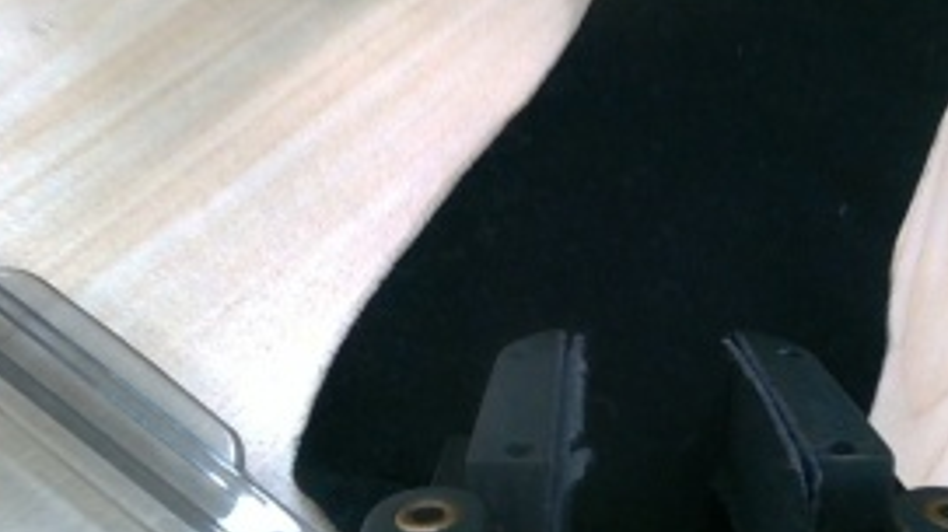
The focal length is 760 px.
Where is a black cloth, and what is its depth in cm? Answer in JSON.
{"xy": [673, 215], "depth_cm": 14.2}
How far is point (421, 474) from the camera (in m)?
0.10
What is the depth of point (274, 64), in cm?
13.7
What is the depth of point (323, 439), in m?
0.11
